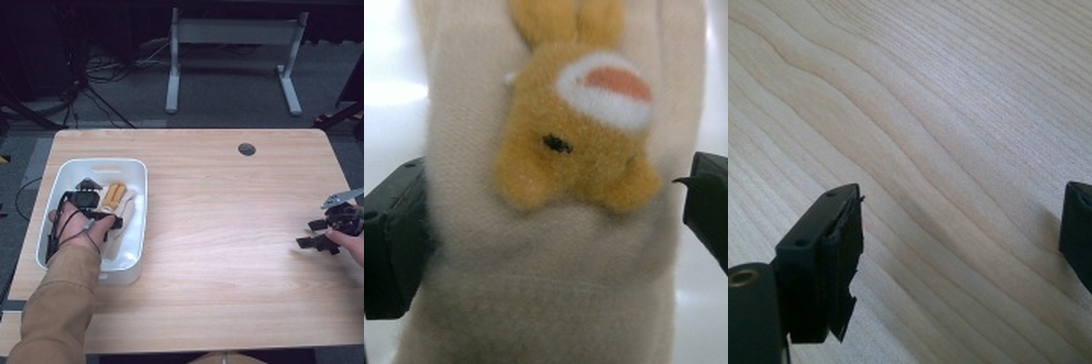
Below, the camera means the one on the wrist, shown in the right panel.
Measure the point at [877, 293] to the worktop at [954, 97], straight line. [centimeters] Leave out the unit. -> 8.0
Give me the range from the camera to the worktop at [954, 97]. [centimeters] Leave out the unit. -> 13.2
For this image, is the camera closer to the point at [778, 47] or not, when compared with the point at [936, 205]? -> no
